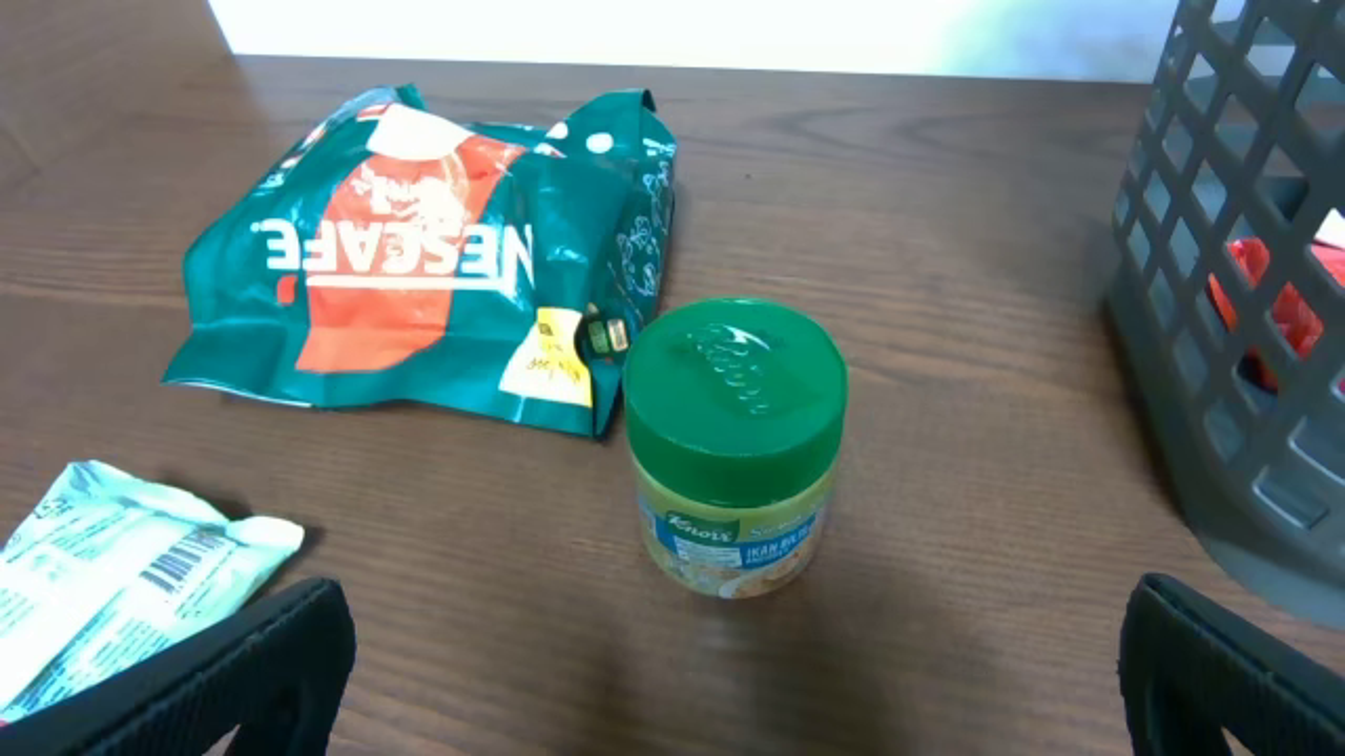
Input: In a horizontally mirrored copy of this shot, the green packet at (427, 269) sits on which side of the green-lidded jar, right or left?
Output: right
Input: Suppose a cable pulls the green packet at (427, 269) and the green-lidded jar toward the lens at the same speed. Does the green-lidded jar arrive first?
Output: yes
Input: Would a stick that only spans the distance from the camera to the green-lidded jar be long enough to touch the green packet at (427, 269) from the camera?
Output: no
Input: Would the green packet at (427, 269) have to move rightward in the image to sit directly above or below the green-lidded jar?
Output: yes
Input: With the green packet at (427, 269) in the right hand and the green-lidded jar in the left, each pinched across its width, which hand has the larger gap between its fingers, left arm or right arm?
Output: right arm
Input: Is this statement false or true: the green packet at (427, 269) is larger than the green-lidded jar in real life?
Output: true
